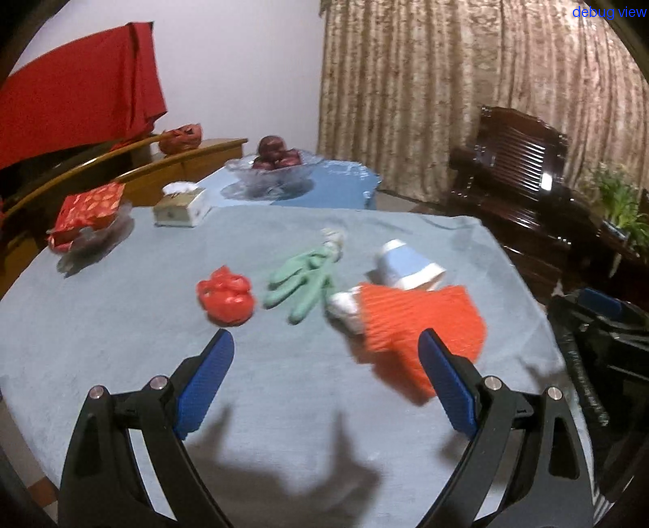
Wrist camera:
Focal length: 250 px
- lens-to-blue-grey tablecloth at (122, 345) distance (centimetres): 22.3
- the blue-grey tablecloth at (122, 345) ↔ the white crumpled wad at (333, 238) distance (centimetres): 33.7
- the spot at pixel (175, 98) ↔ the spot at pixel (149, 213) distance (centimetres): 117.7
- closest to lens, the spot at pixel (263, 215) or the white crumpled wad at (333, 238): white crumpled wad at (333, 238)
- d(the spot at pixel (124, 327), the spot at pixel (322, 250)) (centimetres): 30.6
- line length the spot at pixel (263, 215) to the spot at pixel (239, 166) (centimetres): 19.7
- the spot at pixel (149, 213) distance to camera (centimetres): 54.5
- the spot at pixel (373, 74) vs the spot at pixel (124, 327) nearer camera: spot at pixel (124, 327)
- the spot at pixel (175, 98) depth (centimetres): 109.7
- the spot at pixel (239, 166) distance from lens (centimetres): 57.7
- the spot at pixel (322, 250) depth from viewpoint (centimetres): 35.5
